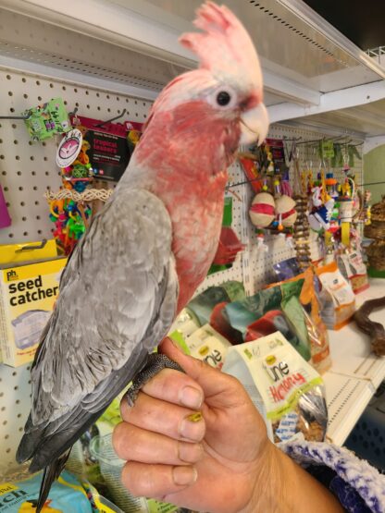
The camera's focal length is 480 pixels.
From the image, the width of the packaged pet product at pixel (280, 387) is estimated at 0.14 metres.
